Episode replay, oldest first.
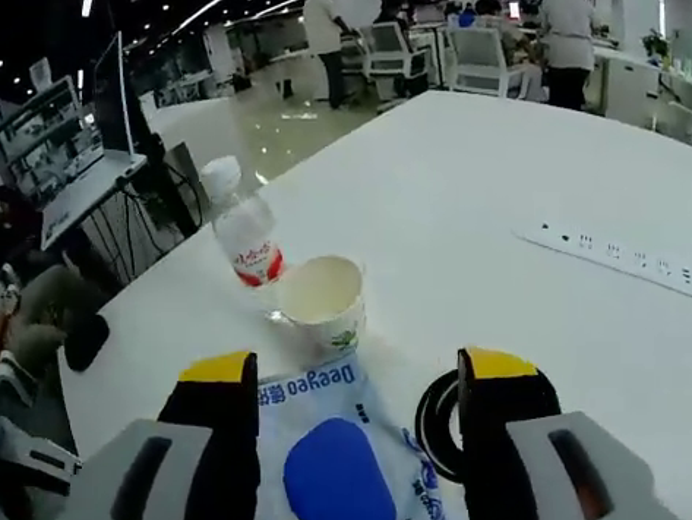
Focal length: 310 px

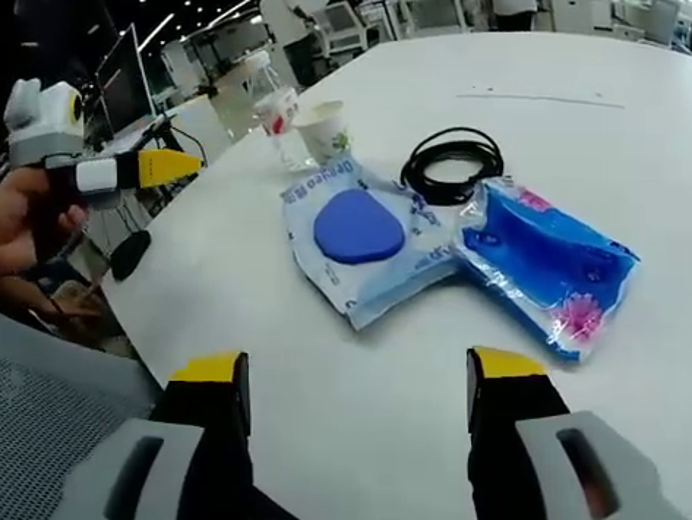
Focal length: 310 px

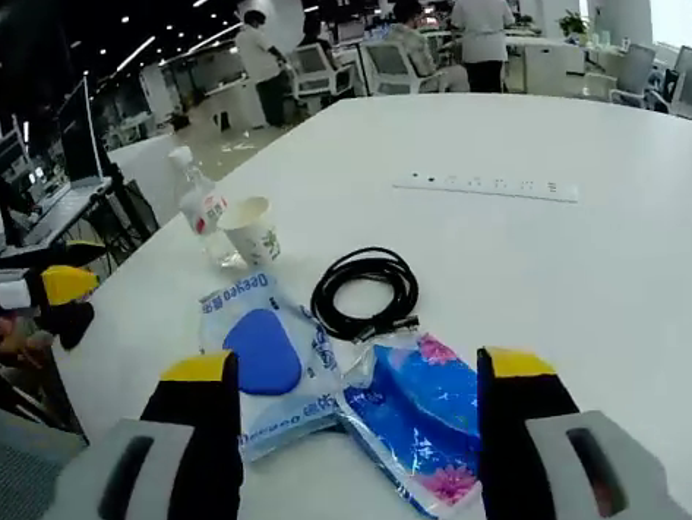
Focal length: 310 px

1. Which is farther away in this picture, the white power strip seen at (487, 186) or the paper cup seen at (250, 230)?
The white power strip
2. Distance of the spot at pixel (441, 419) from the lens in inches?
7.0 inches
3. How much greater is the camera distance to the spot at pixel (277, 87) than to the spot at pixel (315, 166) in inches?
101.2 inches
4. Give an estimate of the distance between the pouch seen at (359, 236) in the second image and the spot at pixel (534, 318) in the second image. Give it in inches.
6.5 inches
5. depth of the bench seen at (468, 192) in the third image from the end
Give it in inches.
16.8 inches
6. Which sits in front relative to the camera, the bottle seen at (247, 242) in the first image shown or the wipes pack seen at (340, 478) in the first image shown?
The wipes pack
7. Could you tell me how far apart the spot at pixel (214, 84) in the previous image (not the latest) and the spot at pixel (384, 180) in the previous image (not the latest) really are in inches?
237.6 inches
